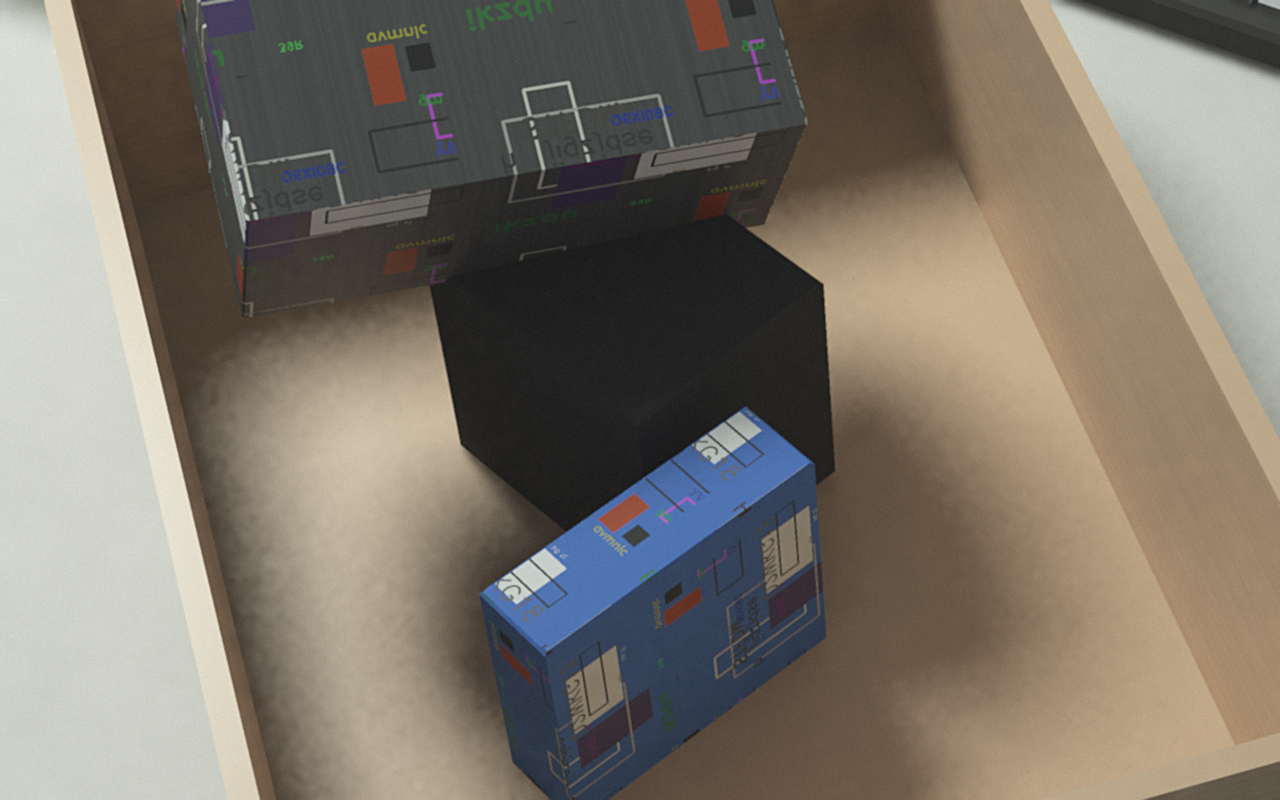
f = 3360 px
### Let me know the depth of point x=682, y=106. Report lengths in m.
about 0.859 metres

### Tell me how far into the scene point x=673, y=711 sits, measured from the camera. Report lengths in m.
about 0.881 metres

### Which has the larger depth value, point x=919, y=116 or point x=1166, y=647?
point x=919, y=116

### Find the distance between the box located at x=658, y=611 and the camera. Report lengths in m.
about 0.847 metres

